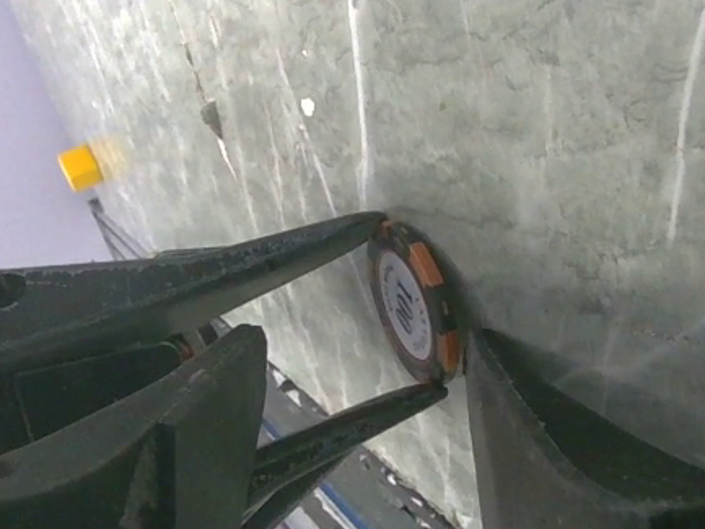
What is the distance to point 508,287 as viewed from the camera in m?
0.133

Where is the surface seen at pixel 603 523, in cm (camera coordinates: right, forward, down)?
(1.8, 5.1, 1.9)

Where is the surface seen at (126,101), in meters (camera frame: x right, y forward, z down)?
(-0.119, 0.377, -0.086)

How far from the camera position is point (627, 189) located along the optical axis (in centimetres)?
9.5

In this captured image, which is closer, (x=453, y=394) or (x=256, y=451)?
(x=256, y=451)

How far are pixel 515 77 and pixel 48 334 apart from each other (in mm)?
104

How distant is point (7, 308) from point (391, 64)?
0.298ft

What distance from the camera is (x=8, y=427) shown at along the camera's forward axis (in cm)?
16.0

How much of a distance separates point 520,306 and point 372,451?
14.6 centimetres

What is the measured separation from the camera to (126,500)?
7.3cm

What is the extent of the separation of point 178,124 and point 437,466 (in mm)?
178

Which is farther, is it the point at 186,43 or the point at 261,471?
the point at 186,43

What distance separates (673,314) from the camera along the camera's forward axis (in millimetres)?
98

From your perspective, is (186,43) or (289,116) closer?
(289,116)

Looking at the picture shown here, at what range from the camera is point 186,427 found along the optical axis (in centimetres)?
9.2

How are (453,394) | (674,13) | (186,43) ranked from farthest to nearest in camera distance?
1. (186,43)
2. (453,394)
3. (674,13)

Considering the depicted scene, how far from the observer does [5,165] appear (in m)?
0.712

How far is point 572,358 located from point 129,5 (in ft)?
0.784

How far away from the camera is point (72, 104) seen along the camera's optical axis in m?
0.569

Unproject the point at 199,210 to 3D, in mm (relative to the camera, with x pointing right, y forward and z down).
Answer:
(-72, 340, -26)

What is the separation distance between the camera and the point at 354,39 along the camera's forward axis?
0.142m

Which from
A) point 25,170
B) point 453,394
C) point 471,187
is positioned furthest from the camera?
point 25,170

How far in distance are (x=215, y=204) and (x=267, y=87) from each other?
118 millimetres
